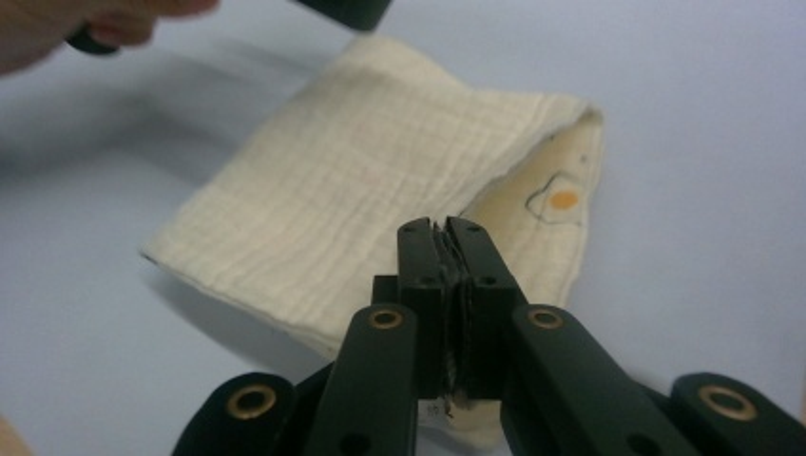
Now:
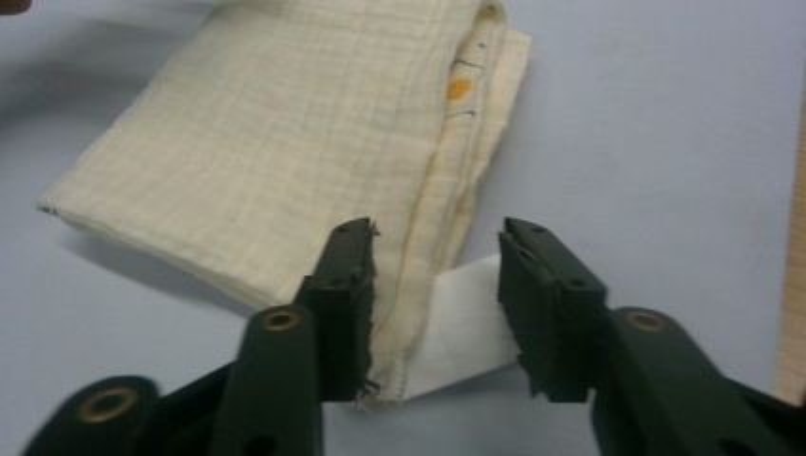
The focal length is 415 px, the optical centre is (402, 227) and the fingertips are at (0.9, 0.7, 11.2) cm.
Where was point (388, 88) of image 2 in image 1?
[482, 174]
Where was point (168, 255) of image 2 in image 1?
[250, 307]
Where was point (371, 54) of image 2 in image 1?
[471, 141]
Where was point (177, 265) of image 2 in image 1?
[258, 316]
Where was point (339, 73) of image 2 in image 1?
[437, 155]
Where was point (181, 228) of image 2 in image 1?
[264, 283]
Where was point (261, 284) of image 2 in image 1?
[333, 330]
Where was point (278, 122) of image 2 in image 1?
[368, 195]
